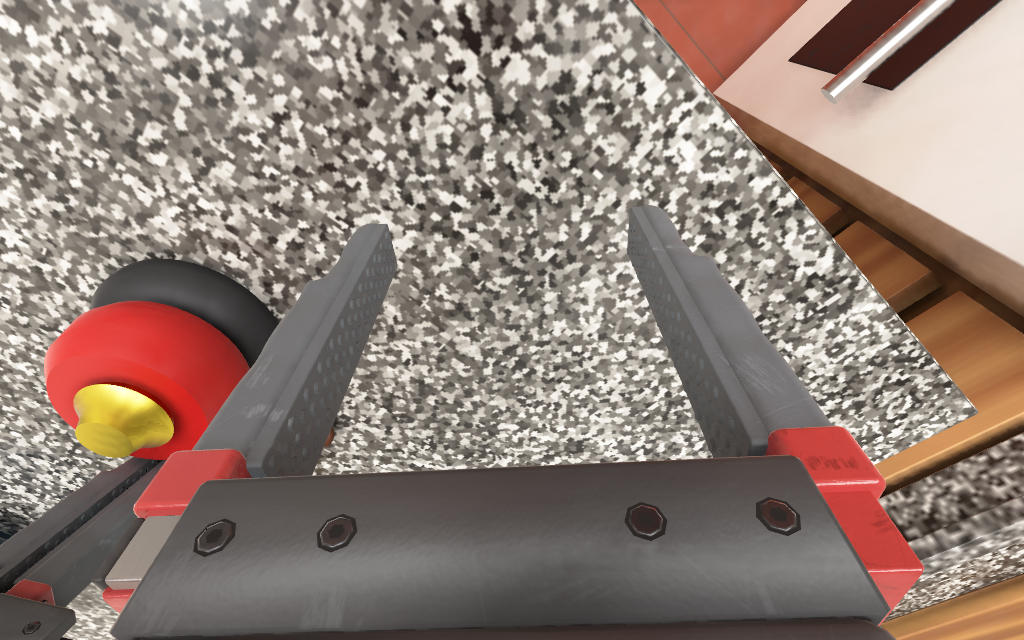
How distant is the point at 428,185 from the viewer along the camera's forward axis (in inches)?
9.14

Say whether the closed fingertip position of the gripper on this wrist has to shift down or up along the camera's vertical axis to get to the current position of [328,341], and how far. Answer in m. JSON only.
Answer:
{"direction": "down", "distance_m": 0.033}

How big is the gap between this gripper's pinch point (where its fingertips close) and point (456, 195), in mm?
81

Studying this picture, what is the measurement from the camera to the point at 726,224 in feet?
0.799

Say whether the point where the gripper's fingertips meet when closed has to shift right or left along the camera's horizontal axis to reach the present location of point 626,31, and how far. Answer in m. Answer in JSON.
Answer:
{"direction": "right", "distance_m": 0.047}

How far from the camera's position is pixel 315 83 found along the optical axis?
0.207m

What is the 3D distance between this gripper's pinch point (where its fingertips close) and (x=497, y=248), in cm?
8.6

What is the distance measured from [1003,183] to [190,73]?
624 mm

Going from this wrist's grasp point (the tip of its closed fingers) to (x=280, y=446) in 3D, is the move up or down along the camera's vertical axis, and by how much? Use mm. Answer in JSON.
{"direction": "down", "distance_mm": 52}

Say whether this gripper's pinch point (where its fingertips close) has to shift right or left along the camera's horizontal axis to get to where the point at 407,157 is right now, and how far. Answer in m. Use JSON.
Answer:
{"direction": "left", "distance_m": 0.048}

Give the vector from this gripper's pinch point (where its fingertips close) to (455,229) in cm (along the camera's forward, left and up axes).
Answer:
(8.0, 2.8, 1.8)

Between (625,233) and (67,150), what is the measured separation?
26.8 cm

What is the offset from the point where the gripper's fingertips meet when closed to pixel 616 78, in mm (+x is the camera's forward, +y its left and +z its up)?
(39, -46, 75)

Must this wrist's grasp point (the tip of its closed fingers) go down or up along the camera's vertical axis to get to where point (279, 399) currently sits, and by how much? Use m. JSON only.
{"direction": "down", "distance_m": 0.044}

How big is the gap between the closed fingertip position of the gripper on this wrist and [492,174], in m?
0.076

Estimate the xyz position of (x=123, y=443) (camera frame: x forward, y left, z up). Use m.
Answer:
(0.222, 0.179, -0.057)

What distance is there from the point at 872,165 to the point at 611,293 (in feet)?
1.629

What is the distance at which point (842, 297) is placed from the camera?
268 millimetres

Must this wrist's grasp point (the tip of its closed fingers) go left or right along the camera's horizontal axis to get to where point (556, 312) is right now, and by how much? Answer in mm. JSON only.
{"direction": "right", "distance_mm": 26}

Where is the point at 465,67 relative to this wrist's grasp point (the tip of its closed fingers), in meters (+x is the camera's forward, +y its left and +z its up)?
(0.037, 0.019, 0.078)
